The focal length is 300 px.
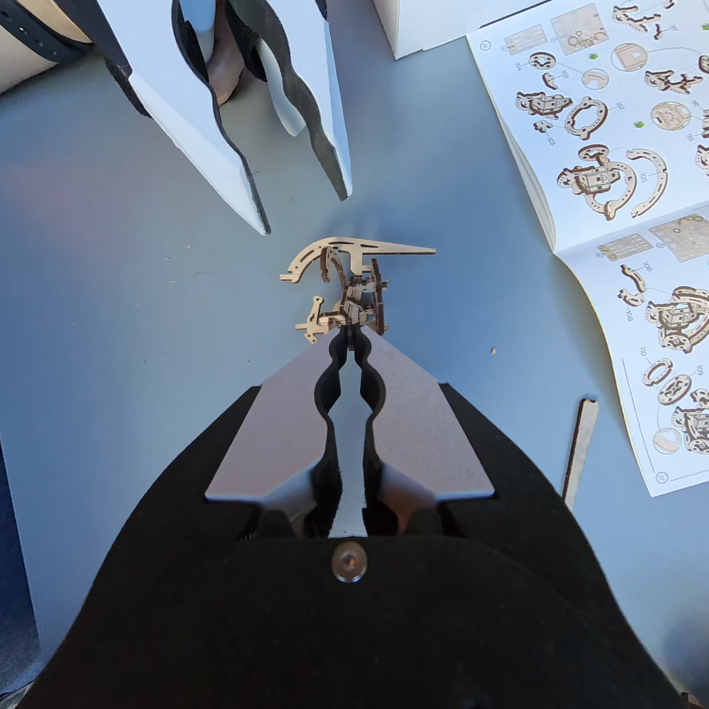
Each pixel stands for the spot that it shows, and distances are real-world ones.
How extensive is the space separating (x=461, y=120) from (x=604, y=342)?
0.164m

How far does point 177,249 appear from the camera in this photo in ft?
0.655

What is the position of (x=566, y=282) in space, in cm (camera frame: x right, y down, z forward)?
(12.8, -4.3, 17.9)

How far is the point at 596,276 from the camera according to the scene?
0.548 ft

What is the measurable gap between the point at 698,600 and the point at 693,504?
51 mm

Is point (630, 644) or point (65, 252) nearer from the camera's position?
point (630, 644)

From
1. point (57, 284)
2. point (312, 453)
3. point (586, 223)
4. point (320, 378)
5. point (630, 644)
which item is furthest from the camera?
point (57, 284)

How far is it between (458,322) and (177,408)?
18.7cm

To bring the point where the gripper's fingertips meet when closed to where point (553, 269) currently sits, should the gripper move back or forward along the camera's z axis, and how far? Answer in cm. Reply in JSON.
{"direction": "forward", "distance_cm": 2.7}

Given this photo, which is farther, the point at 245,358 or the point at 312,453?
the point at 245,358

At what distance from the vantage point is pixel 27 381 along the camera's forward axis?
0.661 ft

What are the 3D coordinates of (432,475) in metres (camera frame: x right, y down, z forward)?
(0.018, 0.028, 0.068)

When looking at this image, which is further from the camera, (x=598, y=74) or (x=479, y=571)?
(x=598, y=74)

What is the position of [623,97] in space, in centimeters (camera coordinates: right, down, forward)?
(16.0, -15.4, 17.8)

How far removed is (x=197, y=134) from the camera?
11.1 cm

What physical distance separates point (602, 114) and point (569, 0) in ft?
0.267

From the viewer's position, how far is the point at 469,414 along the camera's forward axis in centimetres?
8.5

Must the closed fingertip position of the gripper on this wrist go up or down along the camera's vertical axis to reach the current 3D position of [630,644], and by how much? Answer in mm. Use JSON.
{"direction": "down", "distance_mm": 56}

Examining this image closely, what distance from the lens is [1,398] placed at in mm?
202

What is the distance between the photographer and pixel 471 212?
0.187 meters

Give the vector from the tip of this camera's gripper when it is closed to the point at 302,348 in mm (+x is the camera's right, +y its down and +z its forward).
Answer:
(-31, 9, 36)

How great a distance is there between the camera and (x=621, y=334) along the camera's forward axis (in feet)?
0.534

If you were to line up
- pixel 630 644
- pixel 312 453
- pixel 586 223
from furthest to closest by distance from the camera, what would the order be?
pixel 586 223, pixel 312 453, pixel 630 644

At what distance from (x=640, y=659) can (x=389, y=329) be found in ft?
0.512

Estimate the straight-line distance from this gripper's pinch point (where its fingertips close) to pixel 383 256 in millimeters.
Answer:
64

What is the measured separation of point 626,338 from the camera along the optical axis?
163mm

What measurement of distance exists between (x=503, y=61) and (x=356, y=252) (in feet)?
0.545
